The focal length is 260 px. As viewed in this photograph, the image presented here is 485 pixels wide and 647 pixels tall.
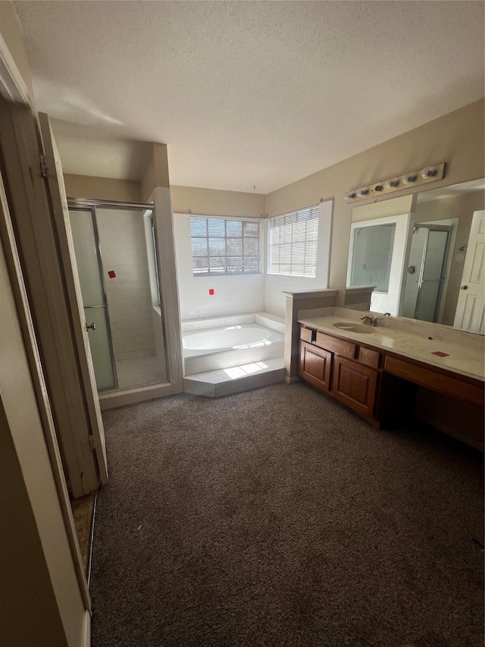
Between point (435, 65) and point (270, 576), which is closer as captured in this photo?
point (270, 576)

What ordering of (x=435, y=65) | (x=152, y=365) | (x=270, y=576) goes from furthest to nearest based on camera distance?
(x=152, y=365) → (x=435, y=65) → (x=270, y=576)

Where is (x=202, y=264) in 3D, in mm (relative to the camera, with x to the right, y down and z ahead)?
(-641, -953, 4137)

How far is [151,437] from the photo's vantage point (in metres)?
2.14

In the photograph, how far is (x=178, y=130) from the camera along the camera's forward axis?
2.17 meters

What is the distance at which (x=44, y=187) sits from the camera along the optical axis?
1.32 m

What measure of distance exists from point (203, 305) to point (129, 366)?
148 cm

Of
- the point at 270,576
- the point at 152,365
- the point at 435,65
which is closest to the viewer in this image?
the point at 270,576

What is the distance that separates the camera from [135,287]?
11.8 ft

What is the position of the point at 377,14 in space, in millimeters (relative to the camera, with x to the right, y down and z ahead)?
(624, -1431, 1190)

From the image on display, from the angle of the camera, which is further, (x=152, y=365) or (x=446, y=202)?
(x=152, y=365)

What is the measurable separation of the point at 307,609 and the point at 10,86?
2.52 m

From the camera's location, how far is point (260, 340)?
3854mm

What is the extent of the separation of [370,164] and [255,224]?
2.17 m

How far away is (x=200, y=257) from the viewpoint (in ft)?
13.5

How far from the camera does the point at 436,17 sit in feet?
3.94

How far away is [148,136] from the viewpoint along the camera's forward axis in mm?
2242

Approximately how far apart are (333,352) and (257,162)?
89.0 inches

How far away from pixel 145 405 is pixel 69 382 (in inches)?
47.8

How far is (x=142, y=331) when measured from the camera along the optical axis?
12.2 ft

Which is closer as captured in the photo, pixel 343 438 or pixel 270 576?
pixel 270 576

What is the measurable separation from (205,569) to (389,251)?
2.73 metres

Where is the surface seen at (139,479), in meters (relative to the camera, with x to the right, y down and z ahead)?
(-0.70, 1.06, 1.74)
